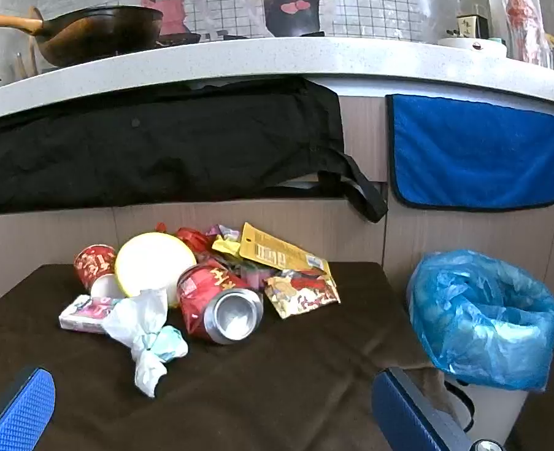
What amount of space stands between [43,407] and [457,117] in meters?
0.594

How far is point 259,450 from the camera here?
0.815 ft

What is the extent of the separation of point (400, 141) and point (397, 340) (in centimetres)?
28.8

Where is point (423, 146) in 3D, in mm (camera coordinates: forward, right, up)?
(529, 221, 119)

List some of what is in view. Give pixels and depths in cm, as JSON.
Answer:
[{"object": "wok", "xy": [101, 26], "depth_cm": 65.7}, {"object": "red can", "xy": [221, 303], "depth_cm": 37.9}, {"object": "blue towel", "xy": [478, 155], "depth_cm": 52.9}, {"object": "crumpled white tissue", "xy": [144, 327], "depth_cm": 35.4}, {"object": "kitchen counter", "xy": [242, 63], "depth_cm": 48.8}, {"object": "yellow round lid", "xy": [153, 266], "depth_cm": 45.6}]

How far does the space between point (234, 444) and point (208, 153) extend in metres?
0.398

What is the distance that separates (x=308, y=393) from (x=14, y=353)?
32.9 cm

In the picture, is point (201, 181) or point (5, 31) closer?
point (201, 181)

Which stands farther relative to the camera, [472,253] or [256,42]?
[472,253]

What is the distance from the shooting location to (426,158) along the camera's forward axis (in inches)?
21.01

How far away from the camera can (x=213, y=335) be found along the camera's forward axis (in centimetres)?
37.1

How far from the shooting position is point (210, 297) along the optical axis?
0.390 m

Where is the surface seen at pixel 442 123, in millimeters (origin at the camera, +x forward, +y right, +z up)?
(518, 253, 154)

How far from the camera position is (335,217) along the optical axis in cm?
57.8

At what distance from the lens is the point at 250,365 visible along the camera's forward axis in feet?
1.151

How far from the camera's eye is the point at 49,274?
0.549 meters

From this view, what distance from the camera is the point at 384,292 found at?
1.629 ft

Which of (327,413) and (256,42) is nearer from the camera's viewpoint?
(327,413)
